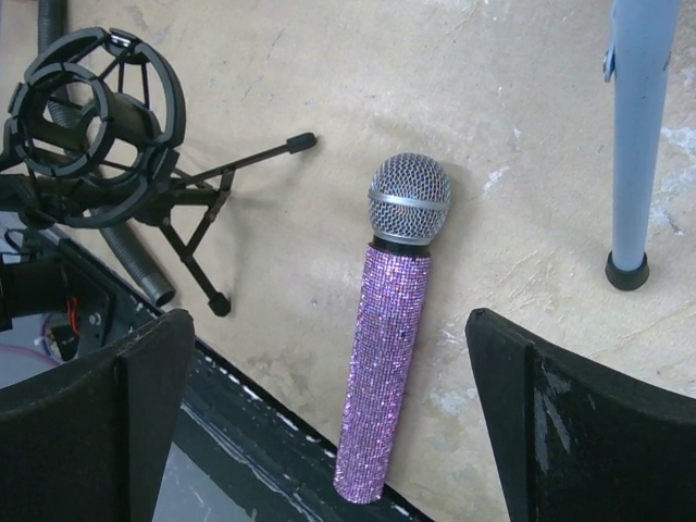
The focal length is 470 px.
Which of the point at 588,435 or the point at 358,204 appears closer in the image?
the point at 588,435

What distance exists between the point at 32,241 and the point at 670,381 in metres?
0.671

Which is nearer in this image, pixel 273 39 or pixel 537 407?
pixel 537 407

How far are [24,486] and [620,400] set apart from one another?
9.3cm

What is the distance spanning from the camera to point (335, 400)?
37.0 centimetres

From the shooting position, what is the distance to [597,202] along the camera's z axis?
0.864ft

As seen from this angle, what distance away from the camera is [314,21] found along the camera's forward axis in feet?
1.142

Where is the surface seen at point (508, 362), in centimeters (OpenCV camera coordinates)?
(3.9, 2.5, 11.7)

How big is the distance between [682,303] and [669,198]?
0.055 metres

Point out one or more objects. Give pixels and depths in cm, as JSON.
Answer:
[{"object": "microphone", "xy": [393, 326], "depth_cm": 29.7}]

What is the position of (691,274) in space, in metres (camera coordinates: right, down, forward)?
(0.175, 0.007, 0.244)

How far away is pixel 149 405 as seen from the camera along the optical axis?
0.368 ft

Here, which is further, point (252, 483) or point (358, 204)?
point (252, 483)

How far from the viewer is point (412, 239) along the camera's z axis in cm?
28.3

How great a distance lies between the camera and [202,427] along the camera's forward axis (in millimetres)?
447

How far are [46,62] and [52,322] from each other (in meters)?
0.456

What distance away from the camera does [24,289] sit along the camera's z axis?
1.628ft

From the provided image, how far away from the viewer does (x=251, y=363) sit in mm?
415
